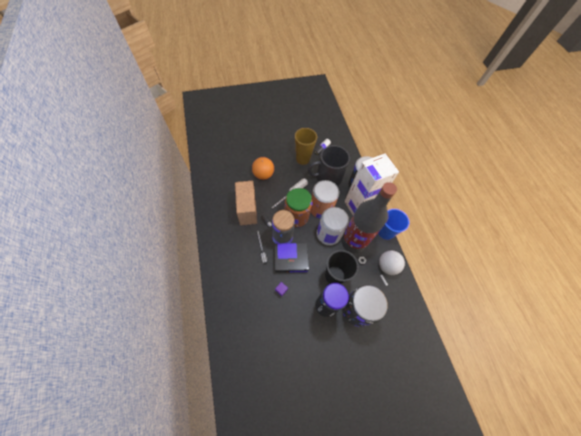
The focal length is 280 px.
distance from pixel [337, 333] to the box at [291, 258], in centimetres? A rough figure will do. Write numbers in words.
Twenty-three centimetres.
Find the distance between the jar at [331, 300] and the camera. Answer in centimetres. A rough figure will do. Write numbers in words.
Sixty-one centimetres.
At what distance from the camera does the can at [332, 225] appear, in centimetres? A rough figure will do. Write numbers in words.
Seventy-four centimetres.
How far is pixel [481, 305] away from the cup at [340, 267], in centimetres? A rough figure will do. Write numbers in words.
One hundred twelve centimetres.
